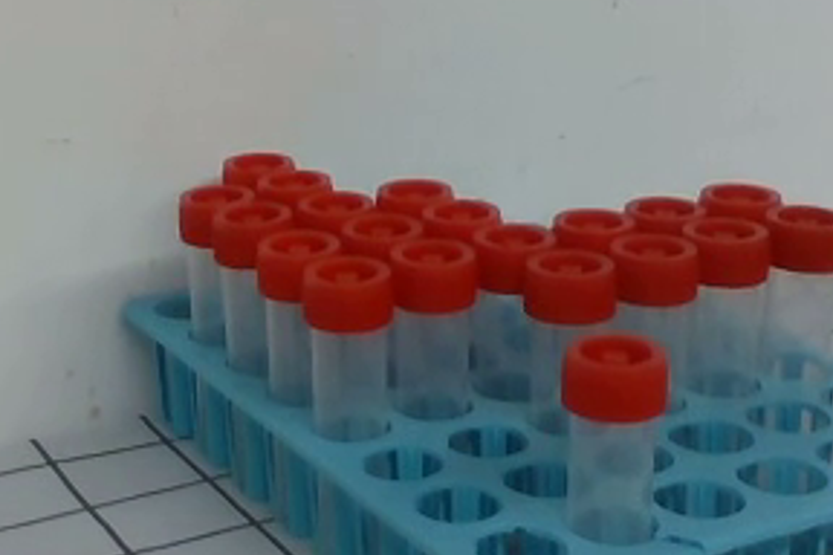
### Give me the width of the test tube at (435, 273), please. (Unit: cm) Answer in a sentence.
For the test tube at (435, 273), the width is 2.6 centimetres.

